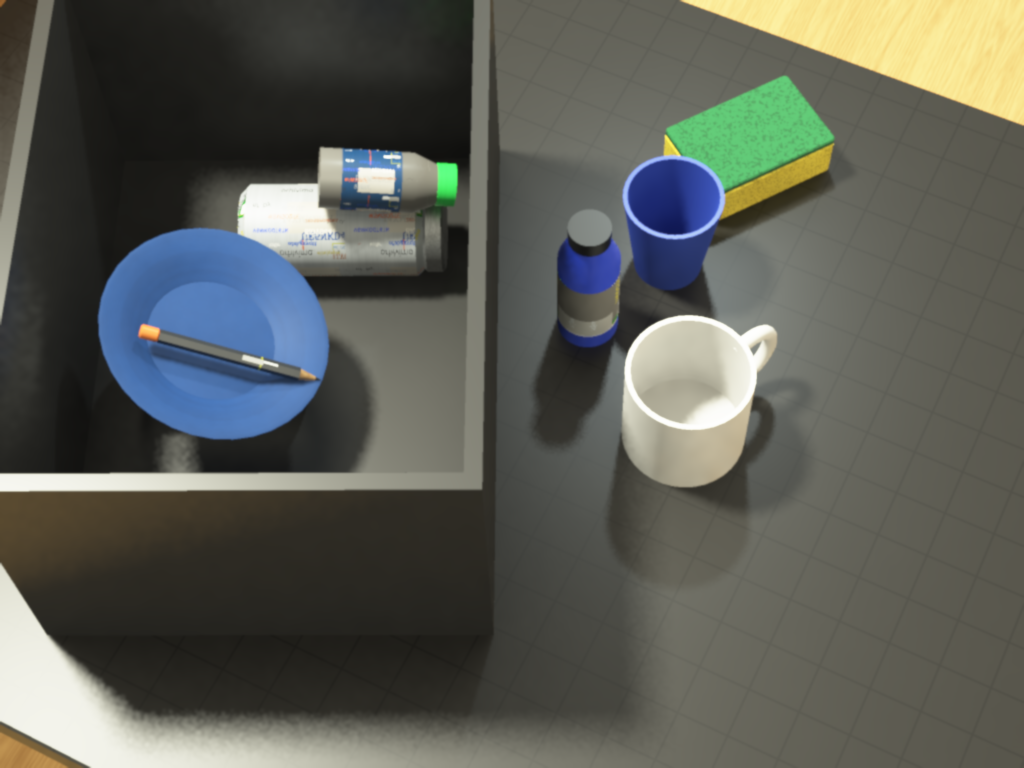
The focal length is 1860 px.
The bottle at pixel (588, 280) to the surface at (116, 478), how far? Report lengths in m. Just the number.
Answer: 0.37
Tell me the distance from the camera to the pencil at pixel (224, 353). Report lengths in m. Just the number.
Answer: 1.23
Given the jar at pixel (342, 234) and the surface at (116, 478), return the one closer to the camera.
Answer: surface at (116, 478)
